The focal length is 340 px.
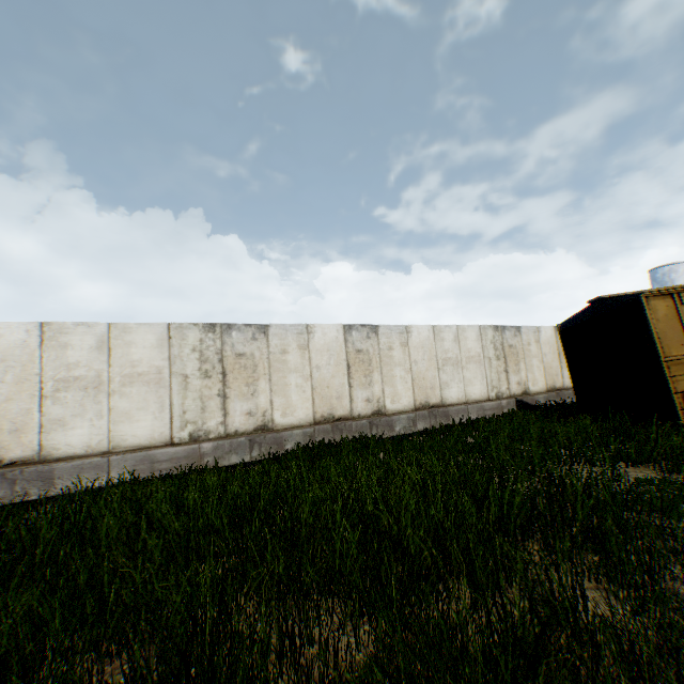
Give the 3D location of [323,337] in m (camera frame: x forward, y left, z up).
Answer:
(10.37, 0.57, 0.15)

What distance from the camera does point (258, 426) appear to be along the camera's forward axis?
29.9 feet

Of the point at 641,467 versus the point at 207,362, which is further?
the point at 207,362

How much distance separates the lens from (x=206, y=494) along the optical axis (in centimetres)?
577

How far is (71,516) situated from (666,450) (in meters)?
10.3

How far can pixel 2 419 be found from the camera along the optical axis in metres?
6.86

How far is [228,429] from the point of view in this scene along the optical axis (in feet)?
28.8

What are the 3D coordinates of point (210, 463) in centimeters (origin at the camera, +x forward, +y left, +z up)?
(843, 325, -299)

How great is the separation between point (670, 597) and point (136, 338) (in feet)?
31.1

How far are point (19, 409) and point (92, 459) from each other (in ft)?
5.58

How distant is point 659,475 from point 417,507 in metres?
4.76

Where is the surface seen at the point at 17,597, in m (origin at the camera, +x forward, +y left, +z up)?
(3.04, 2.88, -2.27)

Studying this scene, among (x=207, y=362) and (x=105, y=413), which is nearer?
(x=105, y=413)

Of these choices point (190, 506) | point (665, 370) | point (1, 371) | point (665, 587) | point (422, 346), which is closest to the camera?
point (665, 587)

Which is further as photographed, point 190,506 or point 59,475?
point 59,475

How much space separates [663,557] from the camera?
338cm

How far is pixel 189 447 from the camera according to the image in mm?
8273

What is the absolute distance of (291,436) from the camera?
945cm

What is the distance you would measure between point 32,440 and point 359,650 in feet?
25.8

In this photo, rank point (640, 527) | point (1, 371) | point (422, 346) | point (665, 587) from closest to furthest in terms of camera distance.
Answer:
1. point (665, 587)
2. point (640, 527)
3. point (1, 371)
4. point (422, 346)

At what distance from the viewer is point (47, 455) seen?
7.09 metres

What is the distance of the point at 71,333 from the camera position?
7.55 meters

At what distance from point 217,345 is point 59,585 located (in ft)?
19.8
